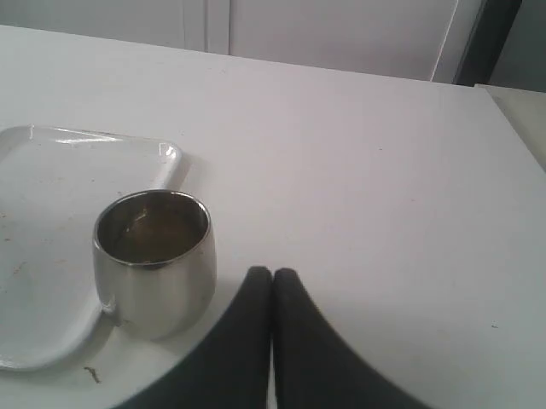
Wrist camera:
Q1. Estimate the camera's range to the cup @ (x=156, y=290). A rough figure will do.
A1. approx. 25 cm

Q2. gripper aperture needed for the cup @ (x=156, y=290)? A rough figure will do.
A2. approx. 7 cm

